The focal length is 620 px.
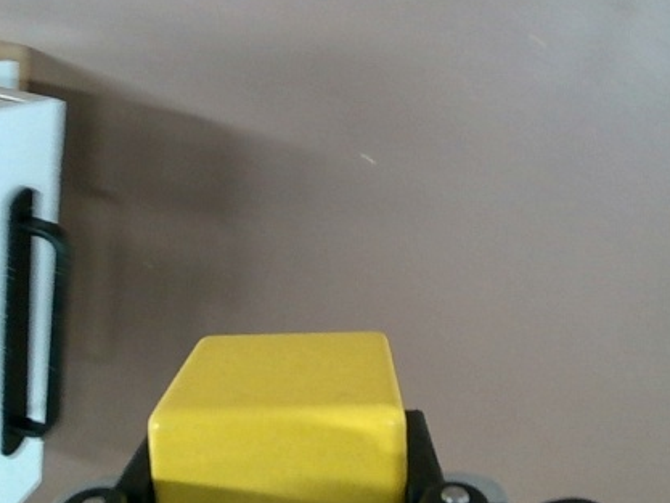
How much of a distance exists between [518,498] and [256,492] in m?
0.514

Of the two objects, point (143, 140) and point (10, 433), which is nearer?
point (10, 433)

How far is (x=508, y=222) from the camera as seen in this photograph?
49.6cm

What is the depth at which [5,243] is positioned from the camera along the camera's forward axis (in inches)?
15.21

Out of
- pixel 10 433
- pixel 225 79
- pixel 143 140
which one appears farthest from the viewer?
pixel 143 140

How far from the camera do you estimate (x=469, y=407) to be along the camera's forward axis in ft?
1.819

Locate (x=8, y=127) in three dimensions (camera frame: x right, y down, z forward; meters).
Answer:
(-0.193, -0.073, 0.361)

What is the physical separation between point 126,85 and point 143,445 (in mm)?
446

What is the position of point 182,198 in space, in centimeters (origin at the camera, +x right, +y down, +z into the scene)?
(-13.4, -4.7, 54.5)

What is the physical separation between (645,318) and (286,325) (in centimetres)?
29.8

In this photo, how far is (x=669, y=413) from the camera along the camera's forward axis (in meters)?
0.520

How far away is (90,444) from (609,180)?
1.840ft

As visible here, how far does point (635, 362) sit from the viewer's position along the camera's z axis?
1.679ft

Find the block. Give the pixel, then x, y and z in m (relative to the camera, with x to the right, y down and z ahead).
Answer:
[277, 462], at (-0.011, 0.041, 0.123)

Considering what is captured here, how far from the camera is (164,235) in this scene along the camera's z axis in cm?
56.0

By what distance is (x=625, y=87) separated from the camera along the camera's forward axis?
0.446 m

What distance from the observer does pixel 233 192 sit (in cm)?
53.2

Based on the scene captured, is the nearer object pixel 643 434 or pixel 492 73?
pixel 492 73
